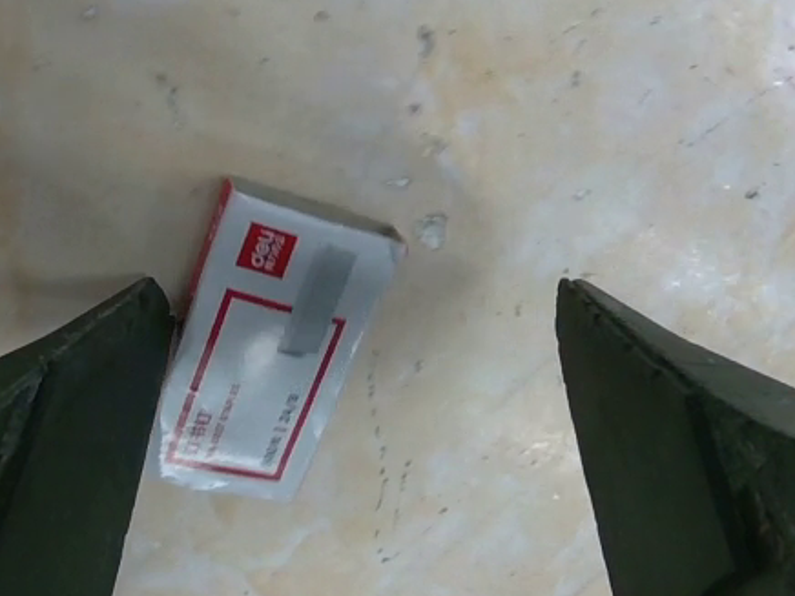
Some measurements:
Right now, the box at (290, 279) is 1.6 cm from the gripper tips.
